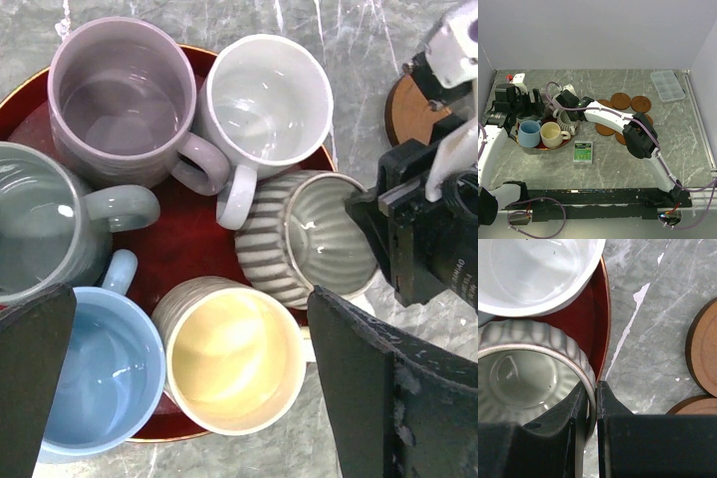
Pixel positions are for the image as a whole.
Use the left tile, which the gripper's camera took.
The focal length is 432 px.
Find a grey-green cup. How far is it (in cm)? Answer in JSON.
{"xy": [9, 223], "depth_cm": 30.1}
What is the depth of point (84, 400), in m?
0.31
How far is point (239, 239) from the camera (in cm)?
30.3
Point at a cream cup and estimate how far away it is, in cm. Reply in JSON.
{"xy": [233, 359], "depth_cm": 33.7}
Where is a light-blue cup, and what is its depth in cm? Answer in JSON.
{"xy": [105, 373], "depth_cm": 31.5}
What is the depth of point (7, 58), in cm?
33.2
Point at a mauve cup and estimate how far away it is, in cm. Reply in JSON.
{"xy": [118, 95], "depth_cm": 33.6}
